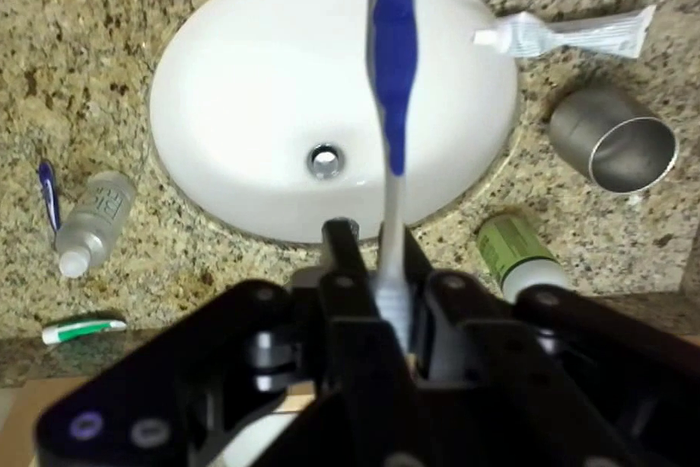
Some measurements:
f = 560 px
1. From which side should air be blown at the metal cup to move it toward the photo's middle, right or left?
right
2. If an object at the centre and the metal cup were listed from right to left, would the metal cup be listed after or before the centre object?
before
